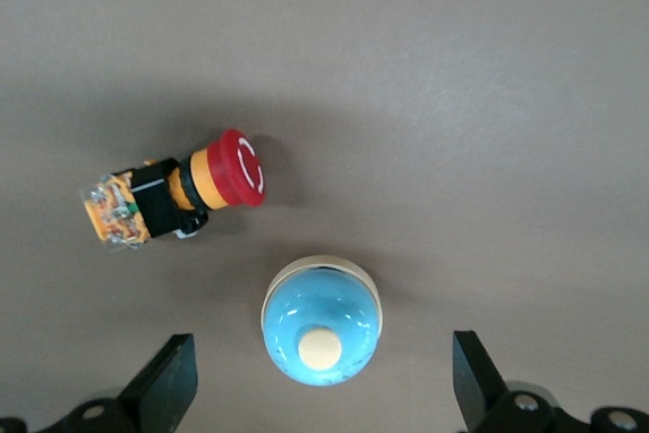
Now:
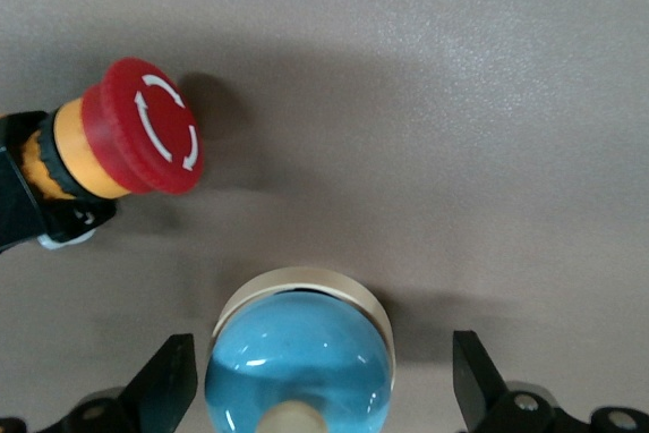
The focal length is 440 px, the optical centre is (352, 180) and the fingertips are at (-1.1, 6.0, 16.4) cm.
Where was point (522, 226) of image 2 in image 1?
[461, 229]
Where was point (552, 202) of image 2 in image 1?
[480, 214]
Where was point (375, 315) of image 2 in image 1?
[368, 284]
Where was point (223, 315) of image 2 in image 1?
[274, 284]
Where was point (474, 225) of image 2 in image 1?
[430, 228]
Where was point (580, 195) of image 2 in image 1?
[497, 210]
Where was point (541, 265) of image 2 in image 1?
[474, 255]
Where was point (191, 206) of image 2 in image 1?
[254, 216]
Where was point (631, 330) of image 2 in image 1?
[538, 299]
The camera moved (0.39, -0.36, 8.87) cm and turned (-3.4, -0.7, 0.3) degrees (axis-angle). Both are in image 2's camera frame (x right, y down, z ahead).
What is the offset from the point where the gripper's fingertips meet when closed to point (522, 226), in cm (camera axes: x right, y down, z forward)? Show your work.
Same point in image 1: (461, 229)
Lens distortion: small
With the camera's turn undone = (461, 229) rotated by (3.4, 0.7, -0.3) degrees = (466, 202)
Shift in x = 466 − 522 = -56 px
Pixels from centre = 466 − 352 = 114 px
Depth = (focal length × move right − pixels from centre × move ahead) ÷ shift = (440 × 0.39 − 114 × 8.87) ÷ (-56) = (171.6 − 1011.18) ÷ (-56) = -839.58 ÷ (-56) = 15.0 cm
Right of the camera = (x − centre x) × depth ÷ focal length = (522 − 352) × 15.0 ÷ 440 = 5.8 cm
Down from the camera = (y − centre y) × depth ÷ focal length = (226 − 180) × 15.0 ÷ 440 = 1.6 cm
Offset = (right, down, depth) − fingertips = (5.8, 1.6, 15.0) − (-1.1, 6.0, 16.4) = (6.9, -4.4, -1.4) cm
Between the fingers? no
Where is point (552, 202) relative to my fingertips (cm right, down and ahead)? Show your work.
Same point in image 1: (480, 214)
Lens distortion: small
With the camera's turn undone = (480, 214) rotated by (3.4, 0.7, -0.3) degrees = (486, 187)
Shift in x = 486 − 552 = -66 px
Pixels from centre = 486 − 352 = 134 px
Depth = (focal length × move right − pixels from centre × move ahead) ÷ shift = (440 × 0.39 − 134 × 8.87) ÷ (-66) = (171.6 − 1188.58) ÷ (-66) = -1016.98 ÷ (-66) = 15.4 cm
Right of the camera = (x − centre x) × depth ÷ focal length = (552 − 352) × 15.4 ÷ 440 = 7.0 cm
Down from the camera = (y − centre y) × depth ÷ focal length = (202 − 180) × 15.4 ÷ 440 = 0.8 cm
Offset = (right, down, depth) − fingertips = (7.0, 0.8, 15.4) − (-1.1, 6.0, 16.4) = (8.1, -5.2, -1.0) cm
Between the fingers? no
